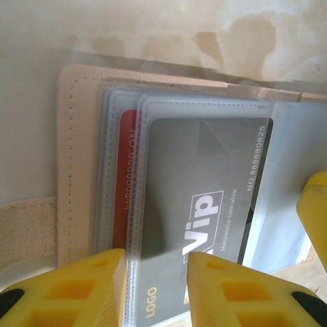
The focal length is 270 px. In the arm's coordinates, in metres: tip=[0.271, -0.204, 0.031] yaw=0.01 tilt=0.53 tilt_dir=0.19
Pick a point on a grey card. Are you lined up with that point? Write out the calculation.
Grey card: pixel (207, 197)
Spot straight below the gripper: (149, 253)
Gap right in the picture ≈ 0.025 m
Gap up in the picture ≈ 0.017 m
Picture right, in the arm's axes = (cos(yaw), sin(yaw)) = (cos(0.01), sin(0.01)) = (1.000, 0.010)
Picture up, in the arm's axes = (-sin(yaw), cos(yaw)) = (-0.010, 1.000)
Move = gap right * picture right + gap up * picture up = 0.025 * (1.000, 0.010) + 0.017 * (-0.010, 1.000) = (0.025, 0.017) m
Target = tip + move = (0.271, -0.204) + (0.025, 0.017) = (0.296, -0.187) m
Length of the move = sqrt(0.025^2 + 0.017^2) = 0.030 m
Lined up (within 0.02 m)? 0.030 >= 0.02, so no
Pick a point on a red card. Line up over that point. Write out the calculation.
Red card: pixel (125, 184)
Spot straight below the gripper: (149, 253)
Gap right in the picture ≈ -0.008 m
Gap up in the picture ≈ 0.029 m
Picture right, in the arm's axes = (cos(yaw), sin(yaw)) = (cos(0.01), sin(0.01)) = (1.000, 0.010)
Picture up, in the arm's axes = (-sin(yaw), cos(yaw)) = (-0.010, 1.000)
Move = gap right * picture right + gap up * picture up = -0.008 * (1.000, 0.010) + 0.029 * (-0.010, 1.000) = (-0.008, 0.029) m
Target = tip + move = (0.271, -0.204) + (-0.008, 0.029) = (0.263, -0.175) m
Length of the move = sqrt((-0.008)^2 + 0.029^2) = 0.030 m
Already lined up (within 0.02 m)? 0.030 >= 0.02, so no
